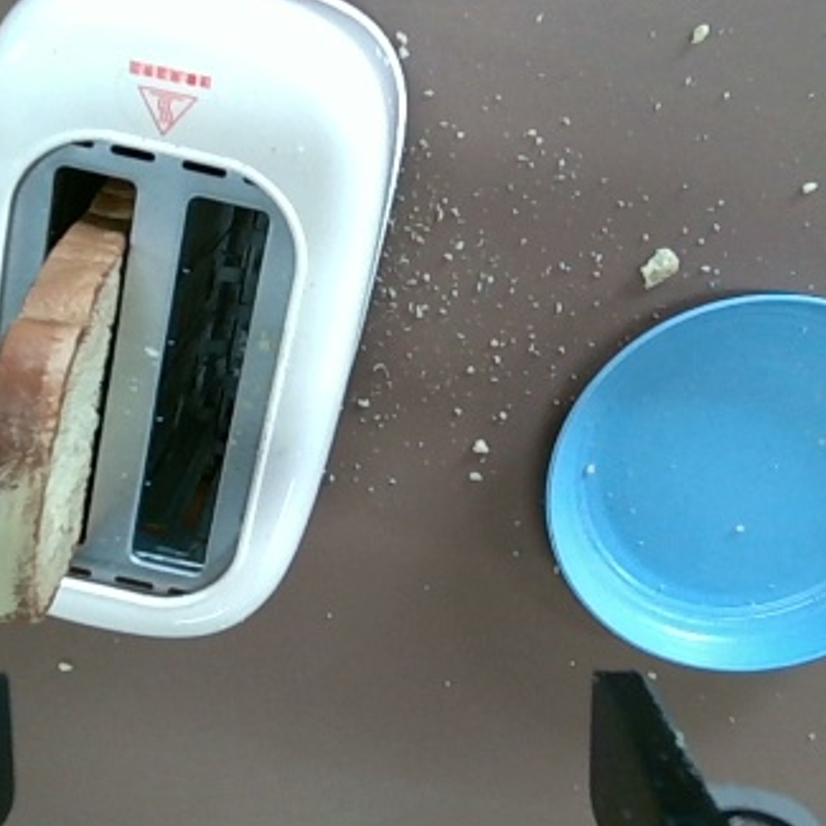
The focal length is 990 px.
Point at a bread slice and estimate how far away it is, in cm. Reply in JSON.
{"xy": [44, 392], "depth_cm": 24.4}
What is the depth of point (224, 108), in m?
0.282
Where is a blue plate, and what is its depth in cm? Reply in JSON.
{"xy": [761, 468], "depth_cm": 47.9}
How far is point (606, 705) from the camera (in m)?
0.141
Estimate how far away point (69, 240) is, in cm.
29.1
